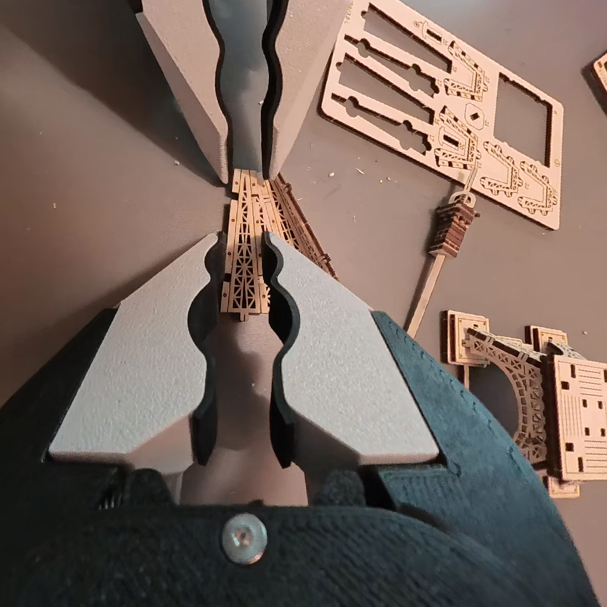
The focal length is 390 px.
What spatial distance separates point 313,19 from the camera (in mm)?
116

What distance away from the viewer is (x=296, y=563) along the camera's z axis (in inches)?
2.00

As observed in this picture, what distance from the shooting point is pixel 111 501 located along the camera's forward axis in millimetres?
60

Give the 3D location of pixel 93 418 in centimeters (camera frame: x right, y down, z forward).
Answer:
(-3.8, 2.0, 6.5)

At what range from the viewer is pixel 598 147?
0.947ft

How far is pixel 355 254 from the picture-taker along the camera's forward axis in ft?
0.601

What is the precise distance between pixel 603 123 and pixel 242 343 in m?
0.306

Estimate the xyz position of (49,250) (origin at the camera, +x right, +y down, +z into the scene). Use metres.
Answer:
(-0.089, -0.019, 0.120)

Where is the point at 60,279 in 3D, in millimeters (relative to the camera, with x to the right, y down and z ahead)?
(-85, -8, 121)

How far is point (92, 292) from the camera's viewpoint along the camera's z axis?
0.126 meters

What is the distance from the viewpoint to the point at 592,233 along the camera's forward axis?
0.273 meters

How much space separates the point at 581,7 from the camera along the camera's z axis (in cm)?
30.3

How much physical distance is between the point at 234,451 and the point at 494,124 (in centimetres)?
22.8

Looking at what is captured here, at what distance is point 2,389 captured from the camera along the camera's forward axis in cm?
11.1

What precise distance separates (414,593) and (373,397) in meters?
0.031

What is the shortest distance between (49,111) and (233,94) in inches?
2.98

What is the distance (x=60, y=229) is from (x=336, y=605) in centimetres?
13.1
